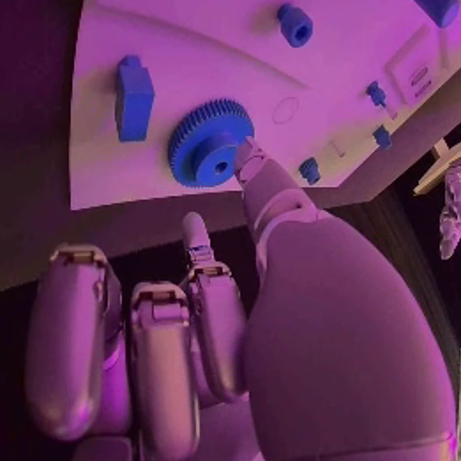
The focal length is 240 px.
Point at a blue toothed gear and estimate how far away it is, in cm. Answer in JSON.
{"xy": [209, 142], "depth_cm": 13.4}
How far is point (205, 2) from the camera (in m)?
0.071
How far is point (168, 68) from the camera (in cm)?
9.4
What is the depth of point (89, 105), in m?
0.084
